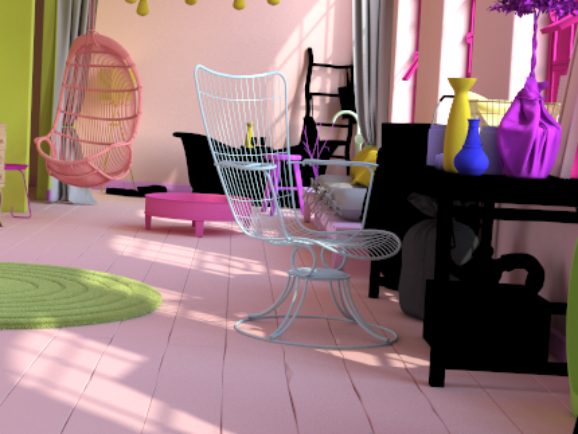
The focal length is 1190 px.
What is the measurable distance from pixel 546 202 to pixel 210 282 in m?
2.78

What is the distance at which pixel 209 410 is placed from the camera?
13.5 ft

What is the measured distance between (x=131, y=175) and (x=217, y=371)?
30.5ft

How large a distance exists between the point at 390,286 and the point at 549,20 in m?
1.77

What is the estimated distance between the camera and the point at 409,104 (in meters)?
11.6

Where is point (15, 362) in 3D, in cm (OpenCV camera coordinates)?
(-107, 57, 462)

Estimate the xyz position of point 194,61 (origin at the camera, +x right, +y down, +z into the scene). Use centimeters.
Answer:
(-109, -180, 1372)

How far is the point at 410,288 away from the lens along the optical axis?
6.20m

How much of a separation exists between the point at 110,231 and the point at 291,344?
4.38 metres

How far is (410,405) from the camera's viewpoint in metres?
4.38

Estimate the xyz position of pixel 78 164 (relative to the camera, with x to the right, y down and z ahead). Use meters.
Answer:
(-1.73, -0.43, 9.69)

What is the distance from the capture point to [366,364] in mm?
5031

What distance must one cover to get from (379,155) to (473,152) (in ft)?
6.29

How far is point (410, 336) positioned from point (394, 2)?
6.62 metres

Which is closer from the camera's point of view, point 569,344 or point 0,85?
point 569,344

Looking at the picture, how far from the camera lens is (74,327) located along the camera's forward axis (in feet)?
17.7

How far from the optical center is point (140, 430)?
12.5 feet

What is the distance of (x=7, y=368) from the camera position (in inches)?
177

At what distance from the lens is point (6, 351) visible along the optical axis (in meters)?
4.80
